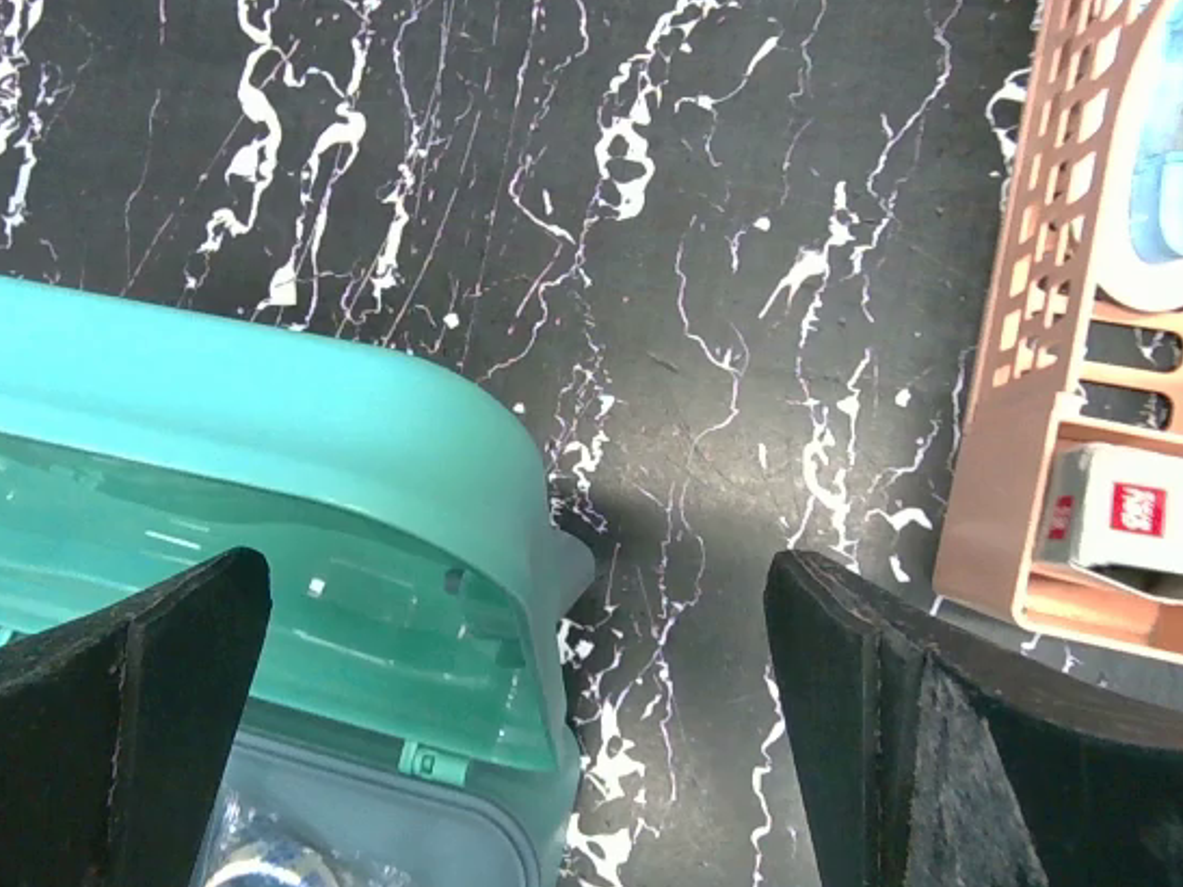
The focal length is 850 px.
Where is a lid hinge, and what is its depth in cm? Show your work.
Position in the image: (422, 762)
Endpoints: (401, 755), (465, 775)
Span in the image = sqrt((465 - 401)^2 + (775 - 755)^2) = 67 px
Actual span ≈ 1.8 cm
Depth = focal length * actual span / span in the image = 850 * 1.8 / 67 = 22.8 cm
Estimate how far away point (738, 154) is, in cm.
35.3
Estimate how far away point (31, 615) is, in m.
0.234
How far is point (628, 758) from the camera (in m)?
0.348
